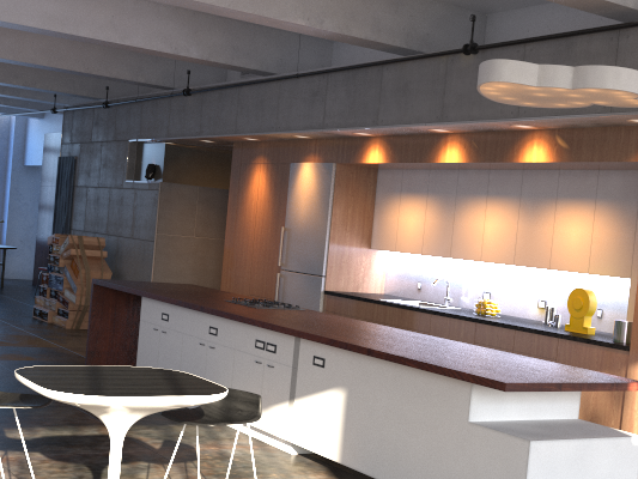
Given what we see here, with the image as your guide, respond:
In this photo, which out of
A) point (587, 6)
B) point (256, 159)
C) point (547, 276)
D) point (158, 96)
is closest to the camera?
point (587, 6)

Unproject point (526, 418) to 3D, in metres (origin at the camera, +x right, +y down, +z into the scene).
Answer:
(1.26, 1.09, 6.34)

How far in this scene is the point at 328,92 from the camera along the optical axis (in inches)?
430

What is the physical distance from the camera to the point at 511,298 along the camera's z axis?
10.2 meters

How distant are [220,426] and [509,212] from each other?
3.37 meters

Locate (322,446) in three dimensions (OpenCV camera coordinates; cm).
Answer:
(3, 146, 745)

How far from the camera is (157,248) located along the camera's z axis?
47.7 feet

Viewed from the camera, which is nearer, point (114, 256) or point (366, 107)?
point (366, 107)

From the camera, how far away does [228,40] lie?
40.2 feet

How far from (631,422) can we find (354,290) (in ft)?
15.1

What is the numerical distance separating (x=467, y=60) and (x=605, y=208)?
67.7 inches

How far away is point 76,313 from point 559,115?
9.01 metres

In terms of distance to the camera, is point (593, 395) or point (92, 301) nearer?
point (593, 395)

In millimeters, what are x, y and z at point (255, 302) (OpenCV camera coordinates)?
(-561, 564, 9529)

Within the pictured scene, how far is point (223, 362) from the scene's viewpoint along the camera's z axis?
8.88 m

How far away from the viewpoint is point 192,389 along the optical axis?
4.65 meters

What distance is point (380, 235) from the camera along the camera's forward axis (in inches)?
463

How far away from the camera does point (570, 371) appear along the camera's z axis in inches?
255

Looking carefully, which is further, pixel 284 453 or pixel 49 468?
pixel 284 453

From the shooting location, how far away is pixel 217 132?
1311 centimetres

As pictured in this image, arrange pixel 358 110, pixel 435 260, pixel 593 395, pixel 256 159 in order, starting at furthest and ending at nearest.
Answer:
pixel 256 159, pixel 435 260, pixel 358 110, pixel 593 395

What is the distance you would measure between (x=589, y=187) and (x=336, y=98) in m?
2.91

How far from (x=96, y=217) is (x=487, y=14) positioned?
26.7ft
